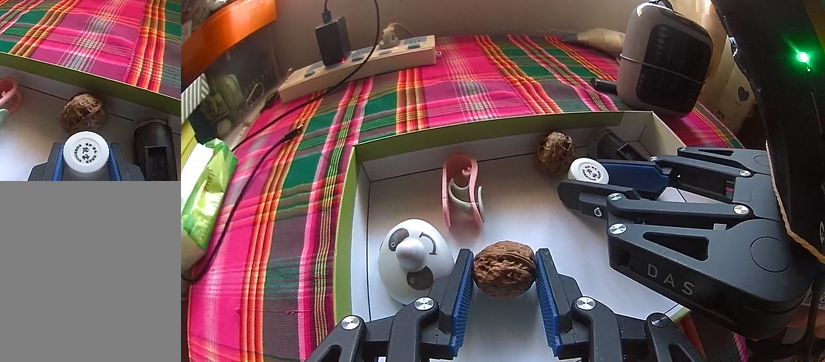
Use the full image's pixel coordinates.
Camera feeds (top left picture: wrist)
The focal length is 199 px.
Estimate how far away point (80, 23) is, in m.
0.233
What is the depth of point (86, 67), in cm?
18.2
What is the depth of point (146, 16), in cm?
25.0
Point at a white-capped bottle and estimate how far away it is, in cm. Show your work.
Location: (85, 152)
Endpoints: (63, 153), (109, 153)
Size in pixels = 109 - 63 = 46 px
Physical size ~ 2.6 cm
Depth = focal length * physical size / size in pixels = 199 * 2.6 / 46 = 11.2 cm
